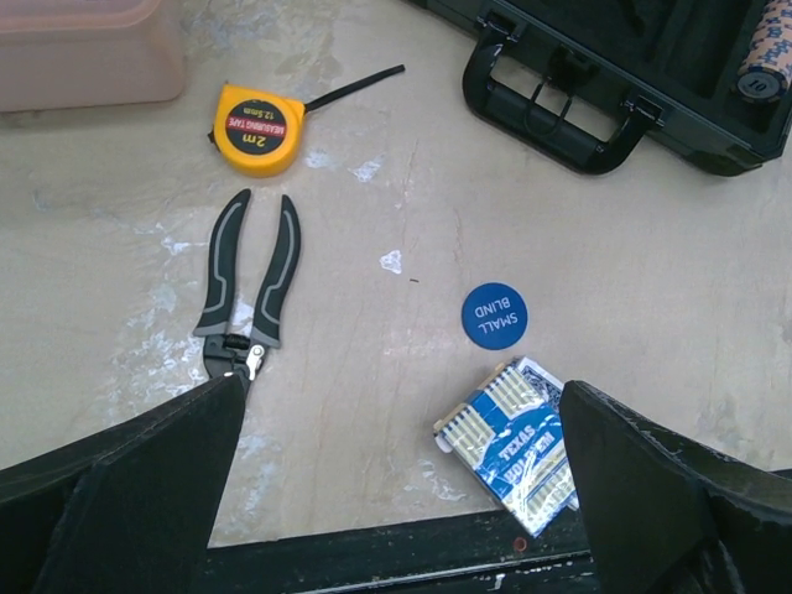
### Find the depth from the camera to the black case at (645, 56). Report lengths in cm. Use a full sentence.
The camera sees the black case at (645, 56) at a depth of 39.5 centimetres.

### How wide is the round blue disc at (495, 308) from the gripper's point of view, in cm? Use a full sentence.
Width-wise, the round blue disc at (495, 308) comes in at 4.8 centimetres.

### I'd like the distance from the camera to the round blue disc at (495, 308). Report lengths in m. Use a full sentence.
The round blue disc at (495, 308) has a depth from the camera of 0.390 metres.

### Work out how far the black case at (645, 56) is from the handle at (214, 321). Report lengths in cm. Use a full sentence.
As the crow flies, the black case at (645, 56) to the handle at (214, 321) is 36.3 centimetres.

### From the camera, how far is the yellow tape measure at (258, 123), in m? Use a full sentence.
From the viewpoint of this photo, the yellow tape measure at (258, 123) is 0.362 metres away.

